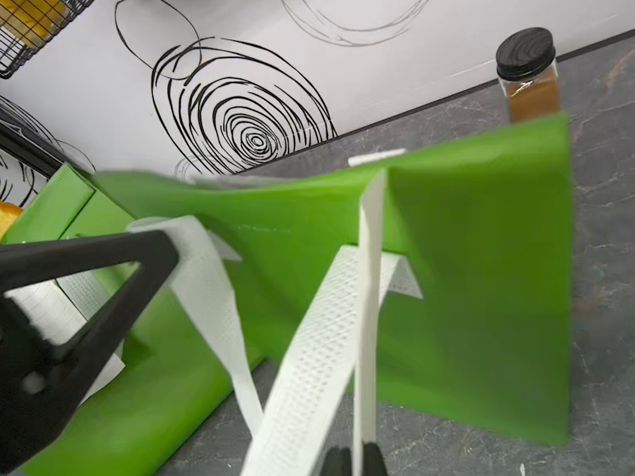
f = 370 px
I need to know: is the spot at pixel (x=580, y=27) nearer the camera than the spot at pixel (x=9, y=218) is? Yes or no?
Yes.
I need to know: is the spot at pixel (x=50, y=97) nearer the camera than the spot at pixel (x=620, y=274) is? Yes or no?
No.
I need to know: is the spot at pixel (x=191, y=68) nearer the camera than the spot at pixel (x=288, y=190) is? Yes or no?
No.
what depth is the spot at pixel (x=356, y=41) at
0.477m.
Give the 3D distance separating the spot at pixel (x=9, y=218) and the spot at pixel (x=356, y=41).
0.513m.
how far away is the spot at pixel (x=191, y=68) from the spot at pixel (x=50, y=97)
0.307m.
